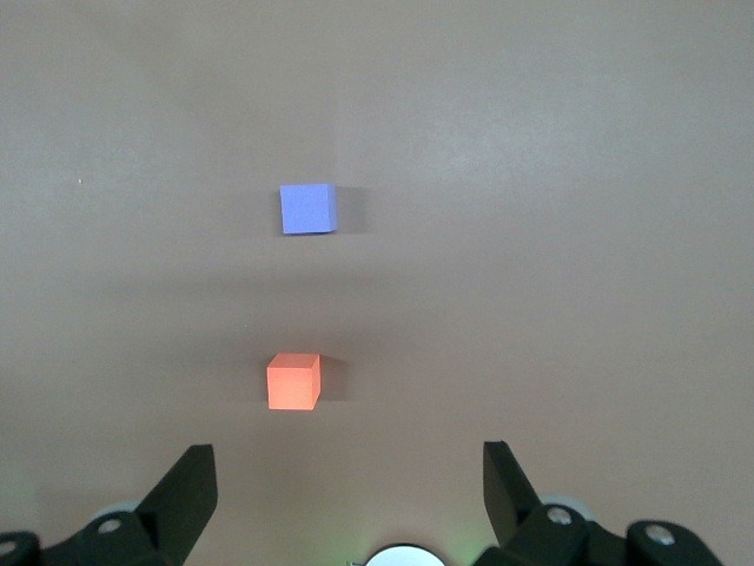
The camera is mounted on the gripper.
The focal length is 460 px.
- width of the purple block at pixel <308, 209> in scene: 7 cm
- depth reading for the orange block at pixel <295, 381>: 62 cm
